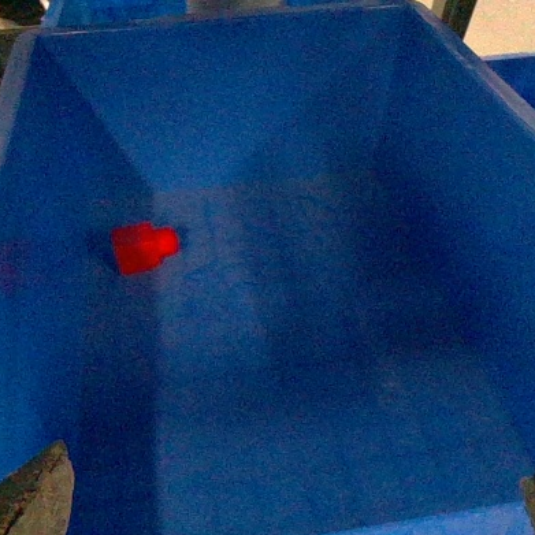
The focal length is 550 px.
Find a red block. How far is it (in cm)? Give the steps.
Position in the image: (144, 246)
Edge pixels: (113, 253), (178, 239)
Size in pixels = √((178 - 113)² + (253 - 239)²) = 66 px
Real size ≈ 6.1 cm
Depth = focal length · real size / size in pixels = 550 · 6.1 / 66 = 50.8 cm
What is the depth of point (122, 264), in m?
0.502
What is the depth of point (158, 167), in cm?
56.3
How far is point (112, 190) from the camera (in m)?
0.551
